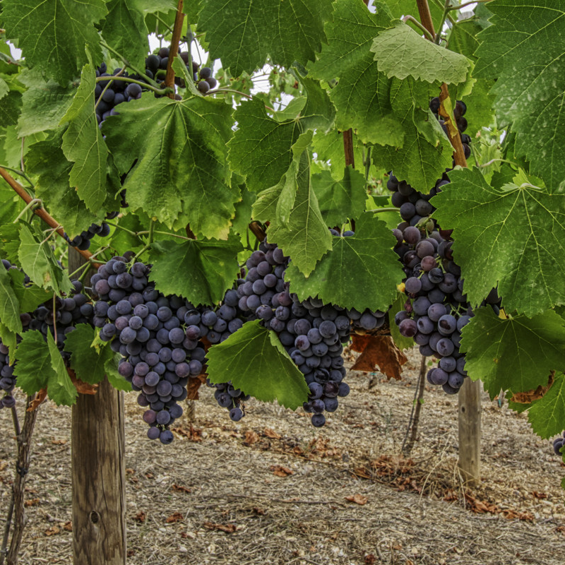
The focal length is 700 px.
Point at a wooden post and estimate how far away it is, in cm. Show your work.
Location: (470, 430)
Edges: (469, 484), (470, 378)
Size in pixels = √((470 − 469)² + (484 − 378)²) = 106 px
Physical size ≈ 36.2 cm
Depth = focal length × physical size ÷ size in pixels = 700 × 36.2 ÷ 106 = 239.1 cm
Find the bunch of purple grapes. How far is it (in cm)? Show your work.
Location: (299, 328)
Edges: (253, 251), (337, 407)
Size in pixels = √((337 − 253)² + (407 − 251)²) = 177 px
Physical size ≈ 18.3 cm
Depth = focal length × physical size ÷ size in pixels = 700 × 18.3 ÷ 177 = 72.4 cm
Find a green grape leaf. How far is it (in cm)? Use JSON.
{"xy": [530, 242], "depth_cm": 58.1}
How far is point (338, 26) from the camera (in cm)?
56.3
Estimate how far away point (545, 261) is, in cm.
57.3
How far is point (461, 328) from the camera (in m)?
0.62
